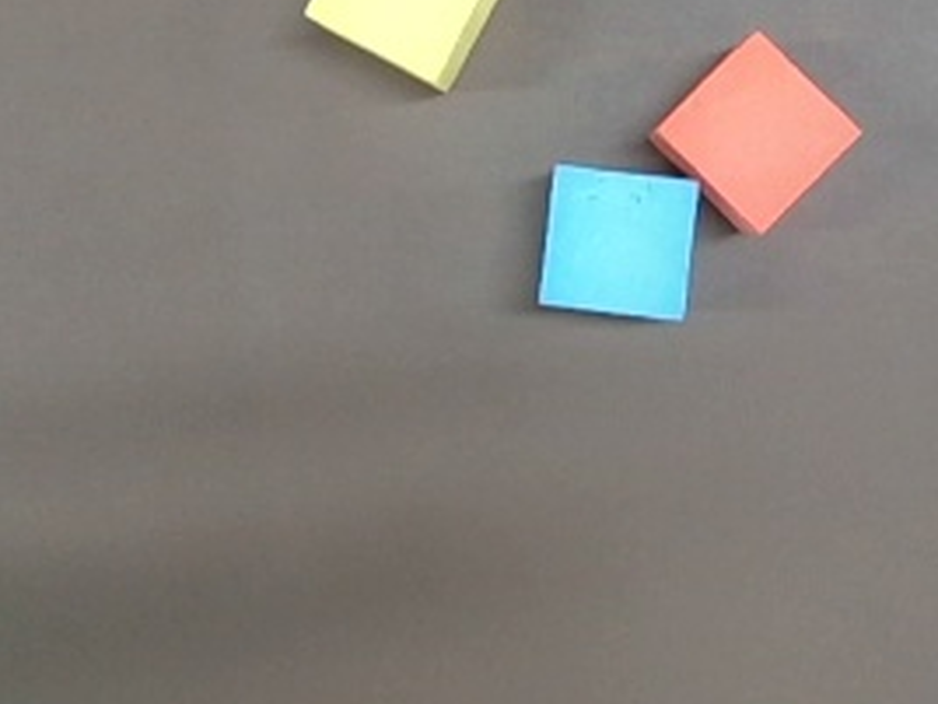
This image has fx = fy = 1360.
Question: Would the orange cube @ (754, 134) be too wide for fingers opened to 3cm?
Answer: yes

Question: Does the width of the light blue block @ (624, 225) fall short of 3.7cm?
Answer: no

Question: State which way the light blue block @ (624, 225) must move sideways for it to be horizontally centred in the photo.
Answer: left

